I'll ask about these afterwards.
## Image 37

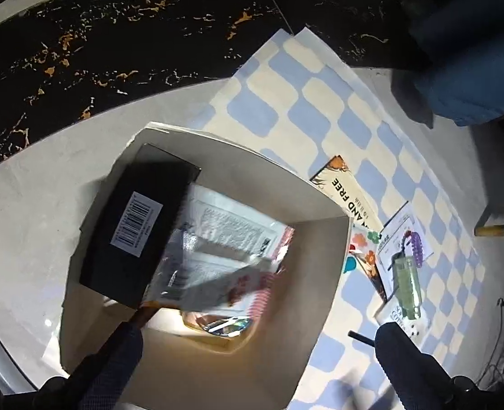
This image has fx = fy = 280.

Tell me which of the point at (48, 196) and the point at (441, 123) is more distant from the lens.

The point at (441, 123)

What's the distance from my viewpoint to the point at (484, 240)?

65.1 centimeters

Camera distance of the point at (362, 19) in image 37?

53.7 centimeters

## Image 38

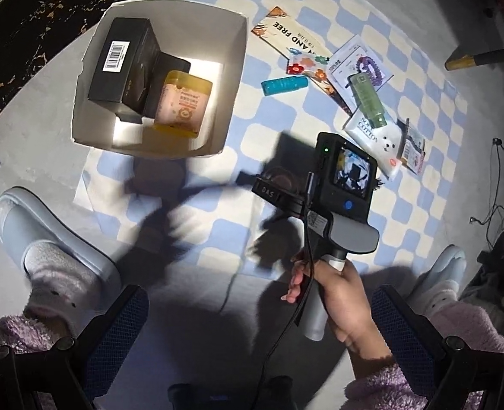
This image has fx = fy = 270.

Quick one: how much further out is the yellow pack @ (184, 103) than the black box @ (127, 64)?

8.2 centimeters

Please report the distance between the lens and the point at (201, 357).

43.6 centimeters

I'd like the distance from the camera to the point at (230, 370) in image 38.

45.6 centimeters

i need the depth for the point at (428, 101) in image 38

44.9 centimeters

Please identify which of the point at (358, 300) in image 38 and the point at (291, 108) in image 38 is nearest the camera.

The point at (358, 300) in image 38

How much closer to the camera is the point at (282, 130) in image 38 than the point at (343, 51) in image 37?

10.7 centimeters

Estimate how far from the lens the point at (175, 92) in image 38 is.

27.7 centimeters

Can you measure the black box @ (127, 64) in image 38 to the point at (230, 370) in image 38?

52.1 centimeters

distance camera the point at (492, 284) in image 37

66.7 centimeters

